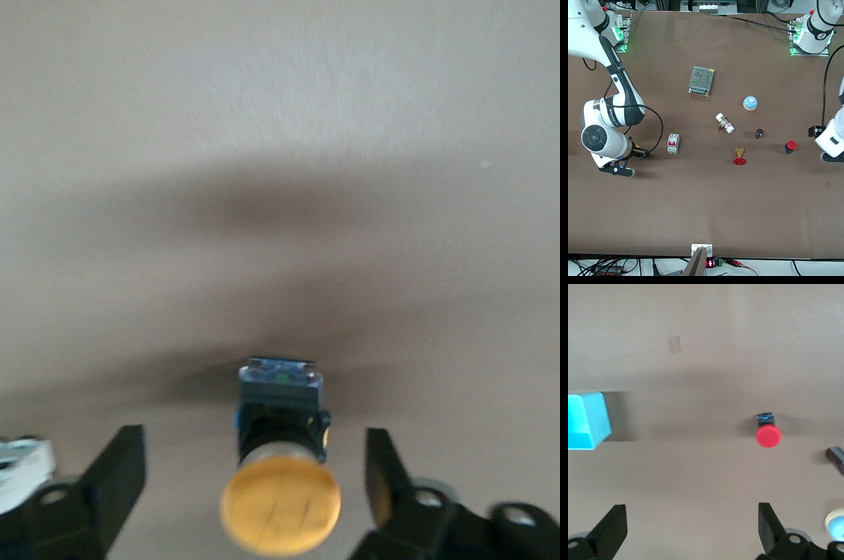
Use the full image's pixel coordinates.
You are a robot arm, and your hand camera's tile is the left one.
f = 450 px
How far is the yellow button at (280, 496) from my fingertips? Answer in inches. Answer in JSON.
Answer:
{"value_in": 1.1}
